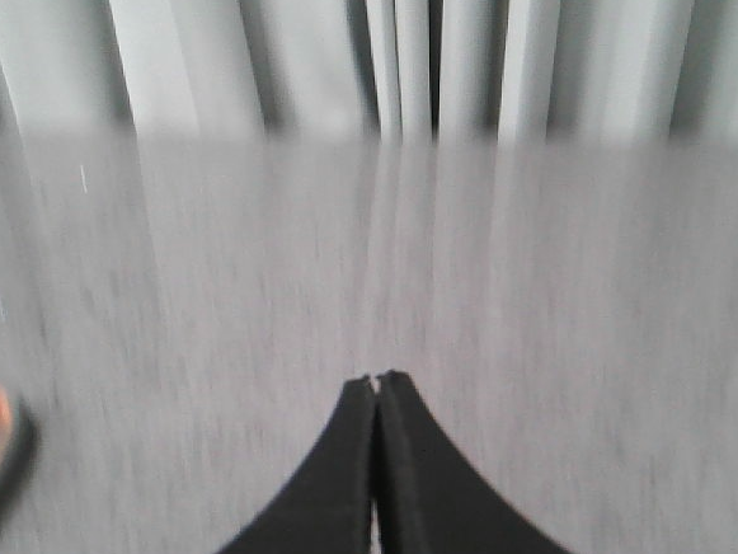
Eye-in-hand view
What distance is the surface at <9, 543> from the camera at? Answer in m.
approx. 0.201 metres
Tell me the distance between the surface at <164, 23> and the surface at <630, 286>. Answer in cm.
approx. 46.7 centimetres
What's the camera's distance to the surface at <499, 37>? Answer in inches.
approx. 22.6 inches
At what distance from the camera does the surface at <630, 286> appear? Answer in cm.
approx. 34.1 centimetres
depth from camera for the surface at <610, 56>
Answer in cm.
approx. 57.1 centimetres
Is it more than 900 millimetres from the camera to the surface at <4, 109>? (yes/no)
no
